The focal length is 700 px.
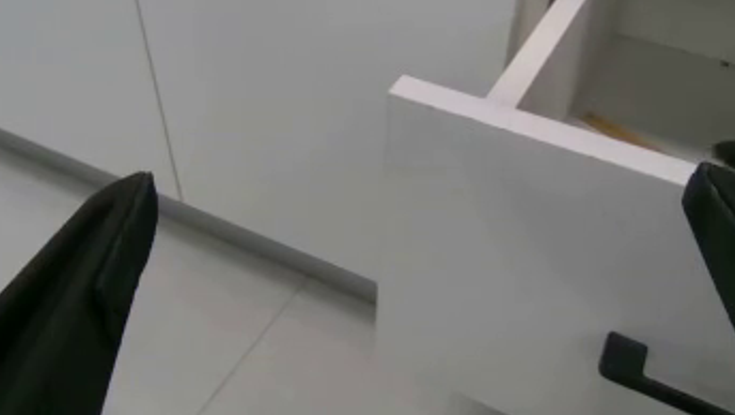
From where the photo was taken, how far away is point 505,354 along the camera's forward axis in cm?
40.0

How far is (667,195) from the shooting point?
0.934ft

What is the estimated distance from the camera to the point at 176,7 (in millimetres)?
683

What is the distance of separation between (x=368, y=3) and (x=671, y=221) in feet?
1.184

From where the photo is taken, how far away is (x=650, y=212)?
0.964 feet

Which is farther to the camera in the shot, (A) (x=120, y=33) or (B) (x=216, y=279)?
(B) (x=216, y=279)

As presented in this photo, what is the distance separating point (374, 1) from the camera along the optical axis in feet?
1.891

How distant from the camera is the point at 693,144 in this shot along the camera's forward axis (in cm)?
57.5

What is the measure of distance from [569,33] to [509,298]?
20.6 cm

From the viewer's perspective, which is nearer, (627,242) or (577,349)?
(627,242)

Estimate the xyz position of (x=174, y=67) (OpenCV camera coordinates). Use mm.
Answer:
(-201, -145, 732)

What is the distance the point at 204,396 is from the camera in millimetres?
778

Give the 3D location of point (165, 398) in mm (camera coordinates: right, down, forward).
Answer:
(-227, 218, 775)

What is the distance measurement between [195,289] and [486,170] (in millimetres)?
630

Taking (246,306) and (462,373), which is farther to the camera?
(246,306)

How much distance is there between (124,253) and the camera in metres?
0.111

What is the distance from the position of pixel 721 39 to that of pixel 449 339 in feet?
1.463

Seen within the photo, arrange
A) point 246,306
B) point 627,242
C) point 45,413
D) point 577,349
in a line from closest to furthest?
point 45,413 < point 627,242 < point 577,349 < point 246,306

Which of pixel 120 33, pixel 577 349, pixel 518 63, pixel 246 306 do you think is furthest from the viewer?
pixel 246 306

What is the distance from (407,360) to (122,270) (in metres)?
0.358

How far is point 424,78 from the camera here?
594 mm

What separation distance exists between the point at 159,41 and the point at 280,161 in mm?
174

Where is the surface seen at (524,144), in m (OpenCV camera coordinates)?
(0.070, -0.027, 0.304)
